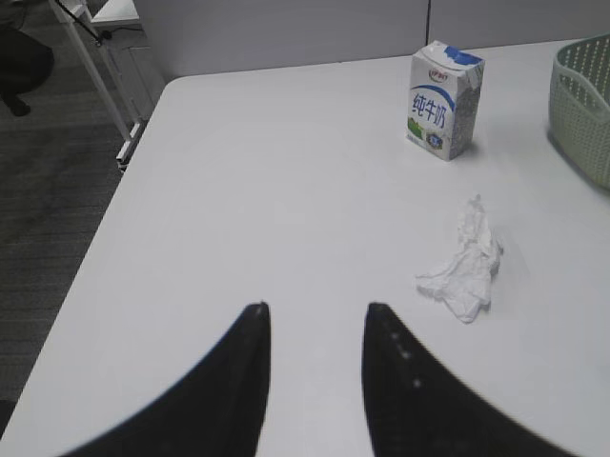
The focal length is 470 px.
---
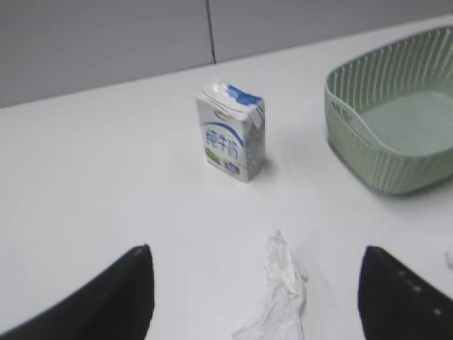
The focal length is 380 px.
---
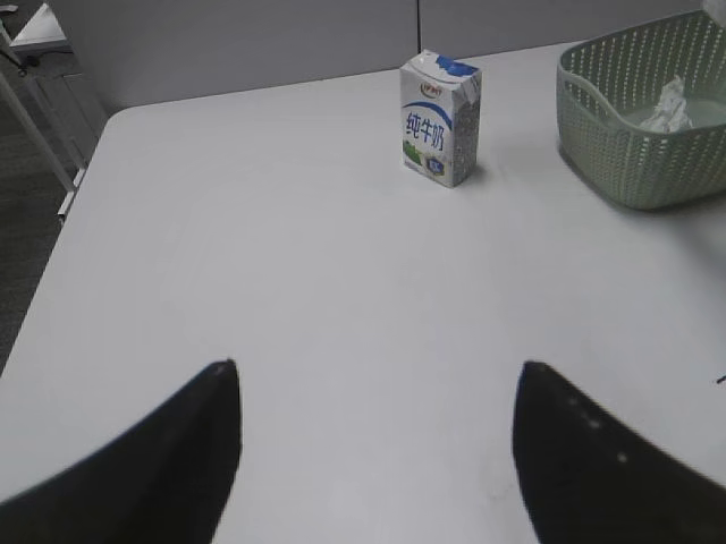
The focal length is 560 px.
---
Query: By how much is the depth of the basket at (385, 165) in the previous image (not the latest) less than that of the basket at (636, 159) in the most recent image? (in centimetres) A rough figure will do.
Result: 8
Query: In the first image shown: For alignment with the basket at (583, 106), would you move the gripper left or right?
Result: right
